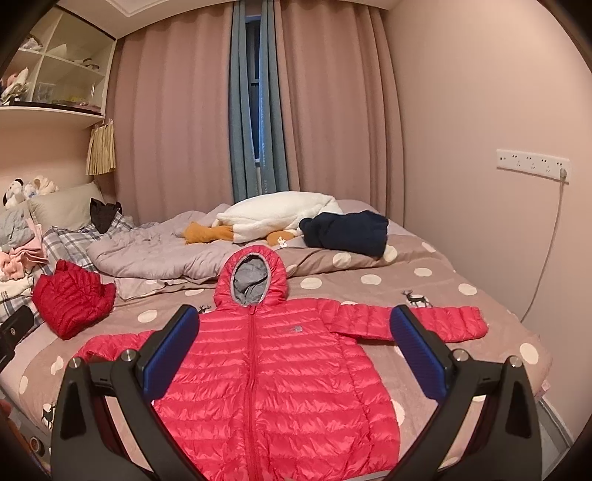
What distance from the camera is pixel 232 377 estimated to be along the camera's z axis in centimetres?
33.7

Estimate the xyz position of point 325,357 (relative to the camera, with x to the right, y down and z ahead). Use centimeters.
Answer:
(5.3, 21.7, 38.9)

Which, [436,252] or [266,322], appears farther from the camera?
[436,252]

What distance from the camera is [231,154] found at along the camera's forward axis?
1407mm

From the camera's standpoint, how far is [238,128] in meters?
1.337

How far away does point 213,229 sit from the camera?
3.053 ft

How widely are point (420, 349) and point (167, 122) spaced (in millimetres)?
1811

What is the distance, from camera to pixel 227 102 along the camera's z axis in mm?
1280

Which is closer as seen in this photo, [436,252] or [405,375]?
[405,375]

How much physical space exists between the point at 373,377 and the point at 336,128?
1473mm

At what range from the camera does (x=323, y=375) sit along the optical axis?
0.346 m

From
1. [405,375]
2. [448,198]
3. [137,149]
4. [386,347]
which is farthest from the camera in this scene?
[137,149]

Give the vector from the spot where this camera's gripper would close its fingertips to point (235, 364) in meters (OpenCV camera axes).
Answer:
(-0.118, 0.194, 0.246)

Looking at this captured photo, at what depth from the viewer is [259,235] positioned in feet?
3.041

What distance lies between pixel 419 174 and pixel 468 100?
0.675 metres

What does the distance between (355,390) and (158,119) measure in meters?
1.861

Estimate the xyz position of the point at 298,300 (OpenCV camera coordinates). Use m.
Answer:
(0.003, 0.154, 0.585)

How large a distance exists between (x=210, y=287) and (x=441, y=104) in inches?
59.81

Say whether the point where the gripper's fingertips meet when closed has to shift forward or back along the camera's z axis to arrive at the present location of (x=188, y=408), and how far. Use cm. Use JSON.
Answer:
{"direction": "forward", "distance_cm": 13.5}

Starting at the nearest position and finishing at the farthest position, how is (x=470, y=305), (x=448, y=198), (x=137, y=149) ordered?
1. (x=470, y=305)
2. (x=448, y=198)
3. (x=137, y=149)

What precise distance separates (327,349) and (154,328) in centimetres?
46.5

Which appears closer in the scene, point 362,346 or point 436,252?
point 362,346

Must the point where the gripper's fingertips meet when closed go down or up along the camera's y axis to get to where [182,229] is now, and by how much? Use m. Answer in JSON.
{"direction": "up", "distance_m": 0.108}

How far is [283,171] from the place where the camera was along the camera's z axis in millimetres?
1446

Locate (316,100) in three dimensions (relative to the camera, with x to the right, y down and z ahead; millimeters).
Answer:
(133, -959, 1323)

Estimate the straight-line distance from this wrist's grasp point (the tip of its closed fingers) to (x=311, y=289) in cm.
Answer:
57.1

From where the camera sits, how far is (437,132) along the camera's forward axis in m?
1.083
